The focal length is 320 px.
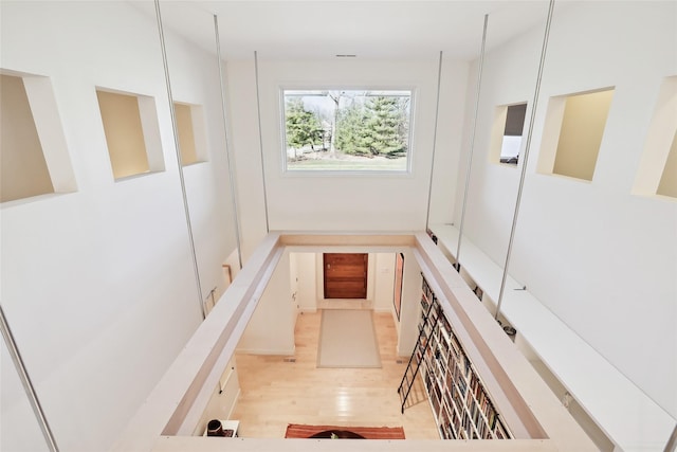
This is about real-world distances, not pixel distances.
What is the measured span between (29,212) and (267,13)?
236 centimetres

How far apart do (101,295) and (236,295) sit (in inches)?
36.7

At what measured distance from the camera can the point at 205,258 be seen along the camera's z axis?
4.15m

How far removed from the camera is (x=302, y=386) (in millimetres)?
5668

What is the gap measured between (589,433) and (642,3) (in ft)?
9.02

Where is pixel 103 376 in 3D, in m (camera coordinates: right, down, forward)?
(-1.67, 1.07, 2.29)

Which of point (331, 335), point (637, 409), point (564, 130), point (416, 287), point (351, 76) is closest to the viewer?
point (637, 409)

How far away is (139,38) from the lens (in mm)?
2713

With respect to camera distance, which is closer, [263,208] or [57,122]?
[57,122]

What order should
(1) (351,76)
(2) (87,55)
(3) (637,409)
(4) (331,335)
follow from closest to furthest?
(3) (637,409) → (2) (87,55) → (1) (351,76) → (4) (331,335)

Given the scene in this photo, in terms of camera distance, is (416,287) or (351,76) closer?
(351,76)

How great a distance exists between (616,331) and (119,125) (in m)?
5.01

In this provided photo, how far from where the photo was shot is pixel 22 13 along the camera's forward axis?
5.70 ft

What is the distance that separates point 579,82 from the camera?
240 cm

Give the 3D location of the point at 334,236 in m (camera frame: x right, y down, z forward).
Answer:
(-0.05, 0.15, 4.59)

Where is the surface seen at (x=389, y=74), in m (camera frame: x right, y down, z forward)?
(0.75, -2.21, 4.71)

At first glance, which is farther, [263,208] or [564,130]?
[263,208]

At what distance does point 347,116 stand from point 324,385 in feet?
15.1

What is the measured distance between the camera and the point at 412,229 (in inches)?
213

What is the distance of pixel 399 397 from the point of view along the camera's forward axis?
17.8 ft

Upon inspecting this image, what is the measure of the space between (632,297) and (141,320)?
354 cm

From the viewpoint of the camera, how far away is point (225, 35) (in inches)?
136

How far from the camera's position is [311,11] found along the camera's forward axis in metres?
2.81
